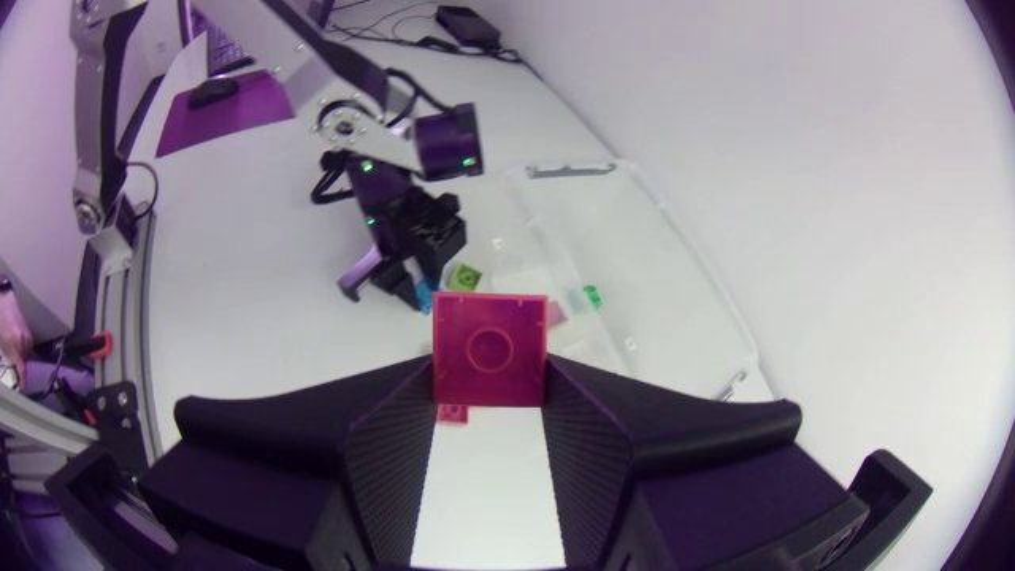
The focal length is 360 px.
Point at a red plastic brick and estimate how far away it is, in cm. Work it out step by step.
Pixel: (487, 325)
Edges: (490, 294), (490, 405)
Size in pixels = 405 - 294 = 111 px
Physical size ≈ 3.1 cm
Distance from the camera = focal length * physical size / size in pixels = 360 * 3.1 / 111 = 10.1 cm
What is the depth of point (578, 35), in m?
0.712
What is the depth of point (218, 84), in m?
0.512
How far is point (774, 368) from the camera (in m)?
0.505
